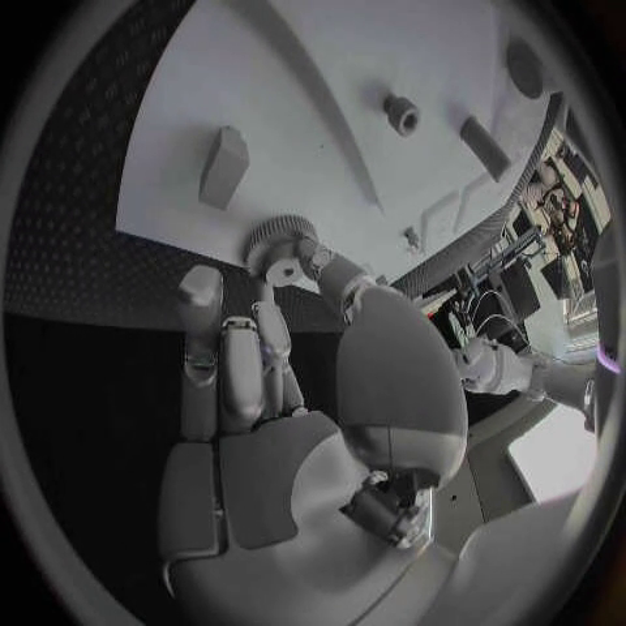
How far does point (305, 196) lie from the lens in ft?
0.35

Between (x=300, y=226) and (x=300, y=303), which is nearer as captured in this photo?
(x=300, y=226)

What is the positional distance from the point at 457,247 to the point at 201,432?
49.9 cm

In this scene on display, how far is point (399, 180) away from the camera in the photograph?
102mm

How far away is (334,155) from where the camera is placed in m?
0.09

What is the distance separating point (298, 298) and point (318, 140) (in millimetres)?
180

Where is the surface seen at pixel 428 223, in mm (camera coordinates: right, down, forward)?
(142, -84, 169)

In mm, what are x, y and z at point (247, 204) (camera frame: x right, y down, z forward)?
(-37, -53, 97)

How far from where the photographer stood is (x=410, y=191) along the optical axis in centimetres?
11.4

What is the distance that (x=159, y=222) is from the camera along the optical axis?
7.7 centimetres

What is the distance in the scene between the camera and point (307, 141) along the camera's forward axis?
0.08 meters

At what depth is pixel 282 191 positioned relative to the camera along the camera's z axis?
0.10 meters

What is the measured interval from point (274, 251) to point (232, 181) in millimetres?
59

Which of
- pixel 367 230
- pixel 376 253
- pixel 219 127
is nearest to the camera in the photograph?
pixel 219 127

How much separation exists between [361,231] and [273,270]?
9.6 centimetres

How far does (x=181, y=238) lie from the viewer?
94 millimetres

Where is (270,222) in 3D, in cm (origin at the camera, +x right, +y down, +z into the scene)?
(-2.5, -4.9, 11.2)

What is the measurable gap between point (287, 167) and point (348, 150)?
38mm

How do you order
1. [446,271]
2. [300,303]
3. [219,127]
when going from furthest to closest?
1. [446,271]
2. [300,303]
3. [219,127]

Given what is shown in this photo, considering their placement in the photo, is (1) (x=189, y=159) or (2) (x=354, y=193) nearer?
(1) (x=189, y=159)

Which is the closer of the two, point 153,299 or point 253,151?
point 253,151

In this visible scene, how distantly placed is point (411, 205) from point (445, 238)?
0.439 ft

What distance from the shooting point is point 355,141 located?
0.231ft
